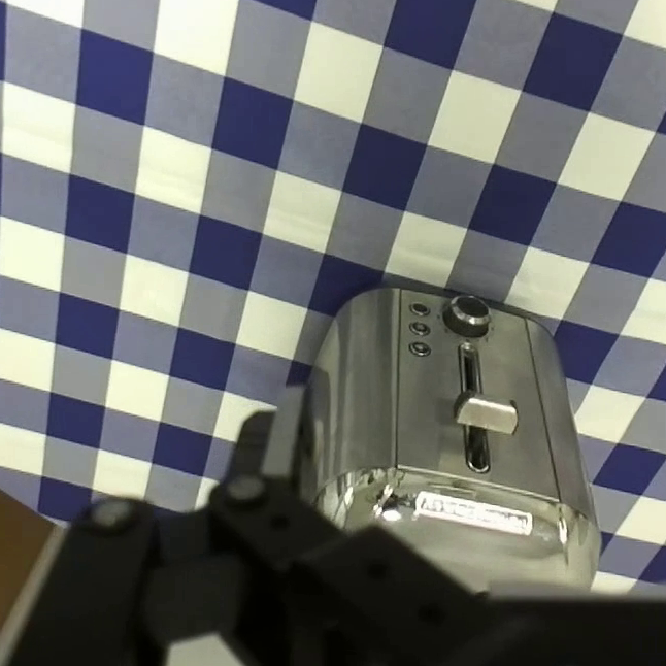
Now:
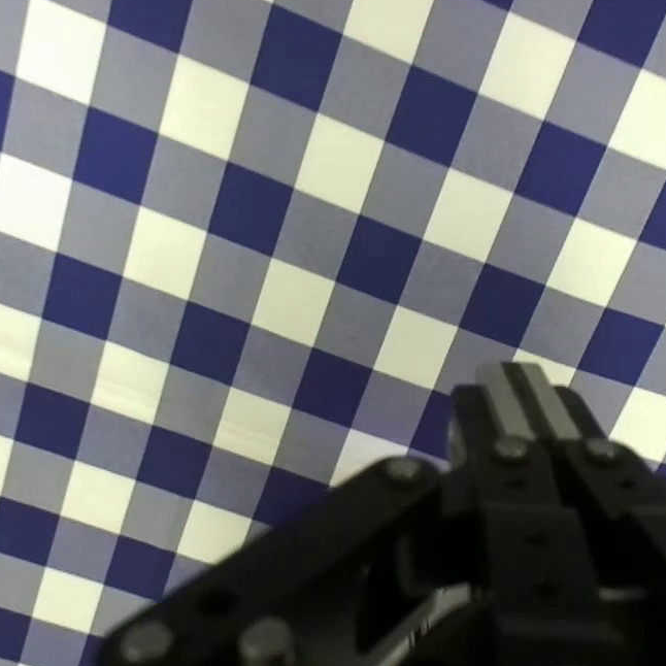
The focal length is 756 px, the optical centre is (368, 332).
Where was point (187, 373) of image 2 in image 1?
[230, 158]
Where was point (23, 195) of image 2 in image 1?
out of view
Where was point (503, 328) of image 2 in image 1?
[569, 92]
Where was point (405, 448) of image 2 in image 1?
[462, 230]
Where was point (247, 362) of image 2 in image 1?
[293, 143]
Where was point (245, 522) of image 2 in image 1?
[301, 312]
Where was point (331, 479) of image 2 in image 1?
[387, 266]
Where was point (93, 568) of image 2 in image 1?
[157, 360]
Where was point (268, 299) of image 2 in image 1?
[311, 70]
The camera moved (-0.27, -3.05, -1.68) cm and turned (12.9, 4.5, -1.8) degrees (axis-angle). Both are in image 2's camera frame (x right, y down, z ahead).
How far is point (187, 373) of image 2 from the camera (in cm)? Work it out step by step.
In image 1: (230, 158)
Lens distortion: small
Without the rotation = (230, 158) rotated by (-12.9, -4.5, 1.8) degrees = (175, 325)
Shift in y = 325 − 373 = -48 px
Pixels from centre = 325 − 332 = -7 px
Depth = (focal length × move down − pixels from centre × move ahead) ÷ shift = (756 × (-3.05) − (-7) × (-1.68)) ÷ (-48) = (-2305.8 − 11.76) ÷ (-48) = -2317.56 ÷ (-48) = 48.3 cm
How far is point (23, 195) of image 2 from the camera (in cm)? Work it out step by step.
In image 1: out of view, so can't triangulate
Depth by eye ≈ 43.7 cm
